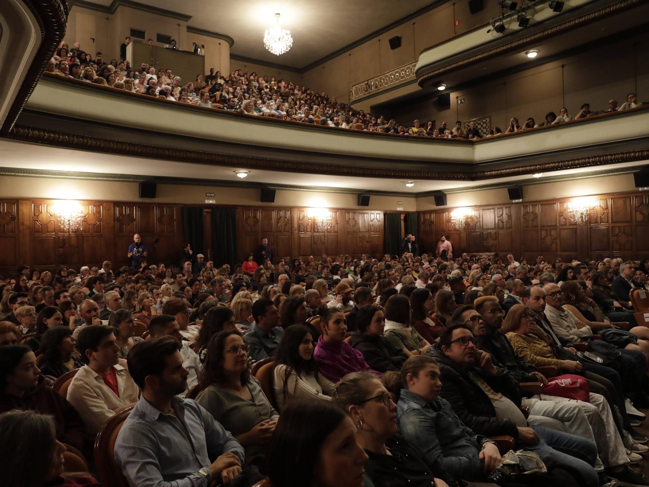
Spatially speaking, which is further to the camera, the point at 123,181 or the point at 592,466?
the point at 123,181

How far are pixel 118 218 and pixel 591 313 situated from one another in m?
9.32

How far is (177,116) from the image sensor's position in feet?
25.9

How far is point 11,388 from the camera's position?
1.96 metres

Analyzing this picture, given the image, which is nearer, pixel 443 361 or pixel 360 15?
pixel 443 361

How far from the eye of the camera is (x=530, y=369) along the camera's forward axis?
3.36 m

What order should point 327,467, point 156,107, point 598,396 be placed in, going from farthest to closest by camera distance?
point 156,107 → point 598,396 → point 327,467

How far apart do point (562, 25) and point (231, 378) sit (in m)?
10.8

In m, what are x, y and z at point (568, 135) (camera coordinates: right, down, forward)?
(5.21, -2.31, 10.18)

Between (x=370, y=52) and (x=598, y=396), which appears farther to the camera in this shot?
(x=370, y=52)

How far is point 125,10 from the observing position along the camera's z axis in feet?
41.0

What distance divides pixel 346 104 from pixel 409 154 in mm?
5451

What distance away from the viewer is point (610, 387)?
339 cm

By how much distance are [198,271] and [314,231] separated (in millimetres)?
4171

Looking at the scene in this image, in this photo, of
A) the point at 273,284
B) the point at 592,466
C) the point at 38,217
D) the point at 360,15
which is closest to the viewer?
the point at 592,466

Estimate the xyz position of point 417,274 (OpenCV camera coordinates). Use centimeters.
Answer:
(192, 65, 974)

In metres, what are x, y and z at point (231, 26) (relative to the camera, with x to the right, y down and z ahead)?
(-2.89, -6.71, 14.35)

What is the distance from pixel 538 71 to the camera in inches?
503

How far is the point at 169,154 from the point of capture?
793cm

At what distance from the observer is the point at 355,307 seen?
4650mm

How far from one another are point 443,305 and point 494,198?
1031 cm

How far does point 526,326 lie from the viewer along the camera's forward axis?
11.9ft

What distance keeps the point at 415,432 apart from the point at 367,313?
118cm
